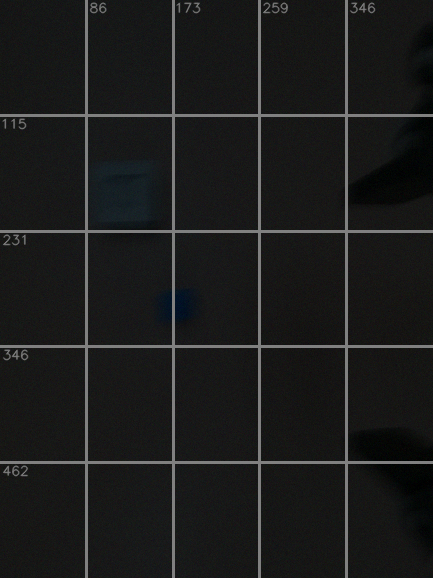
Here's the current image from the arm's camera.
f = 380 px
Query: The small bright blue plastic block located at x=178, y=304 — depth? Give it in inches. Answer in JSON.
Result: {"value_in": 22.7}
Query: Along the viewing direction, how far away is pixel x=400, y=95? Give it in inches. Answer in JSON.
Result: {"value_in": 26.8}
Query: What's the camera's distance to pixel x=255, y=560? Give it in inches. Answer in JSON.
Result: {"value_in": 26.2}
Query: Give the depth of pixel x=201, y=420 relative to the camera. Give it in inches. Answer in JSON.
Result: {"value_in": 25.9}
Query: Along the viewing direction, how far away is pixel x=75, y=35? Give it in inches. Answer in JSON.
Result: {"value_in": 24.9}
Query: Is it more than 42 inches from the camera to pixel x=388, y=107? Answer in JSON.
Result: {"value": false}
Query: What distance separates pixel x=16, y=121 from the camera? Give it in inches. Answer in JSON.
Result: {"value_in": 24.7}
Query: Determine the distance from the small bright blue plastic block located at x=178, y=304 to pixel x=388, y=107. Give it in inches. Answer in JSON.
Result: {"value_in": 20.4}
